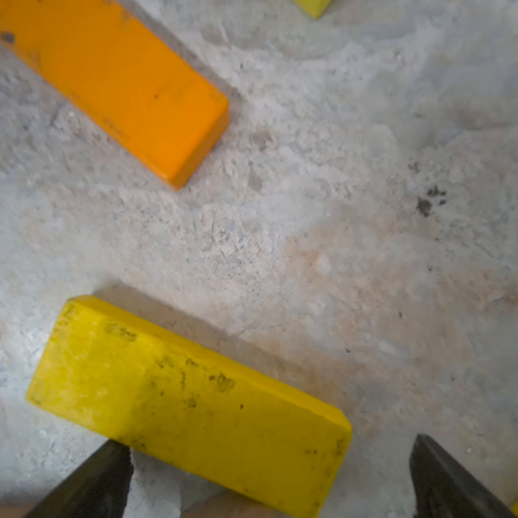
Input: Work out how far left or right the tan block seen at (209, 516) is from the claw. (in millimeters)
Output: left 17
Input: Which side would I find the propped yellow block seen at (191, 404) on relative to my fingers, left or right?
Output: left
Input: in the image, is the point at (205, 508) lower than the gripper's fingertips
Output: yes
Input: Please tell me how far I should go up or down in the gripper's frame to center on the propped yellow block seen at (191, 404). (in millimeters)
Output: up 17
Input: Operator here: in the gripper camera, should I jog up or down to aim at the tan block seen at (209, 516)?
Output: down
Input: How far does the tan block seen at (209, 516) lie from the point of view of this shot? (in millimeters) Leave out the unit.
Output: 95
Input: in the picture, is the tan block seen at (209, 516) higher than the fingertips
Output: no
